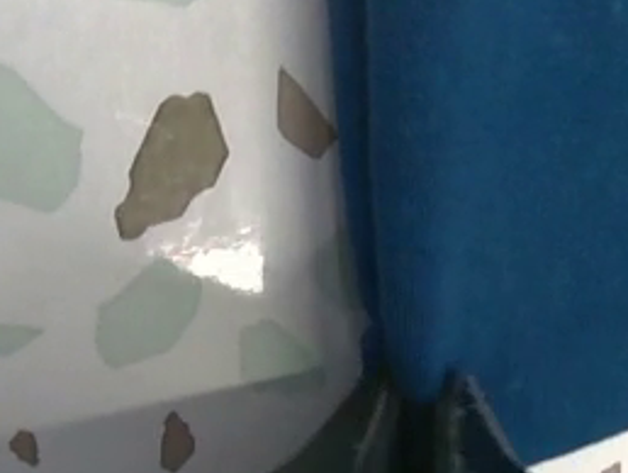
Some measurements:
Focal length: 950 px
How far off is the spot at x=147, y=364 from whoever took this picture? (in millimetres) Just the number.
132

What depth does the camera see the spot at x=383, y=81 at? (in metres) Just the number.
0.134

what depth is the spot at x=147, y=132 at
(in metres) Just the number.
0.125

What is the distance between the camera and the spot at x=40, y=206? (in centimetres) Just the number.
12.1

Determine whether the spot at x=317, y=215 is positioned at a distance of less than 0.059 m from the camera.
No

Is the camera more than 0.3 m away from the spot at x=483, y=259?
No

